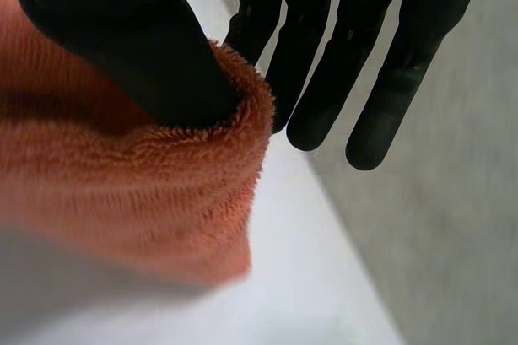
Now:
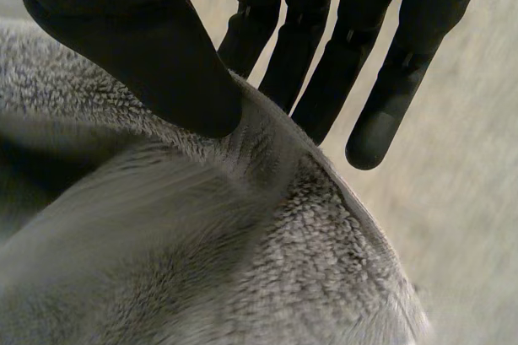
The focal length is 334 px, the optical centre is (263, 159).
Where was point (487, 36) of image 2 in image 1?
out of view
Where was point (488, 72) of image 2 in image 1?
out of view
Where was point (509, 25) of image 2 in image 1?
out of view
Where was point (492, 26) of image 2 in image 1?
out of view
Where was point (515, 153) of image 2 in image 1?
out of view
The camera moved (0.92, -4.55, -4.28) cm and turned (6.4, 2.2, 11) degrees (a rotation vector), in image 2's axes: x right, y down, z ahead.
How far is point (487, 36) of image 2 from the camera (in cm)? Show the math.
Same point in image 1: out of view, so can't triangulate
Estimated depth ≈ 57.7 cm
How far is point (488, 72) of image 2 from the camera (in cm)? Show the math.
Same point in image 1: out of view, so can't triangulate
Estimated depth ≈ 57.9 cm
